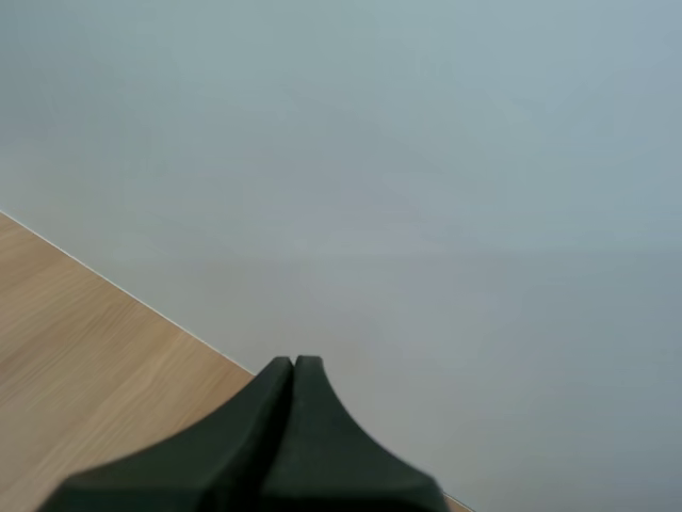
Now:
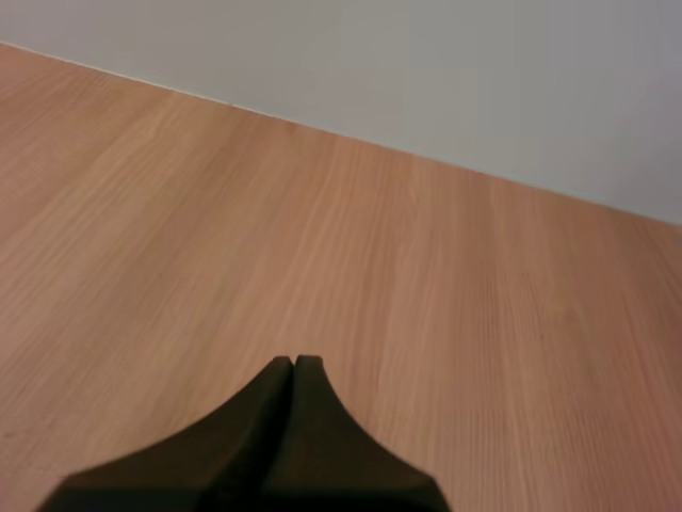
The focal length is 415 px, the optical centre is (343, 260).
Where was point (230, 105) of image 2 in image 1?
[221, 354]
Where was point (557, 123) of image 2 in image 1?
[460, 464]
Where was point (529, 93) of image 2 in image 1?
[440, 439]
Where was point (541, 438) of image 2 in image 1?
out of view
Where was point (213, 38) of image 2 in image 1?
[220, 317]
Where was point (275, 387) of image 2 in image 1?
on the gripper
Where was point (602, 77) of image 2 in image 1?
[493, 454]
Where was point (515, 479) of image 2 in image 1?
out of view
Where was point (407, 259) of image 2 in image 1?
out of view
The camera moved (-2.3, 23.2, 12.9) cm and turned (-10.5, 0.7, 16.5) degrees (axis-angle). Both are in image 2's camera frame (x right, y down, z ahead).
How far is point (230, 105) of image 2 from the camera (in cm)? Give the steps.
In image 1: (221, 354)
Lens distortion: small
Without the rotation = (221, 354) rotated by (10.5, -0.7, -16.5) degrees = (240, 308)
Disparity in y = 308 - 105 = 203 px
Pixels from centre = 308 - 260 = 48 px
Depth = (focal length * move down - pixels from centre * move ahead) / disparity = (415 * 23.2 - 48 * 12.9) / 203 = (9628 - 619.2) / 203 = 9008.8 / 203 = 44.4 cm
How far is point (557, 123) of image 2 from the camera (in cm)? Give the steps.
In image 1: (460, 464)
Lens distortion: small
Without the rotation = (460, 464) rotated by (10.5, -0.7, -16.5) degrees = (487, 340)
Disparity in y = 340 - 123 = 217 px
Pixels from centre = 340 - 260 = 80 px
Depth = (focal length * move down - pixels from centre * move ahead) / disparity = (415 * 23.2 - 80 * 12.9) / 217 = (9628 - 1032) / 217 = 8596 / 217 = 39.6 cm
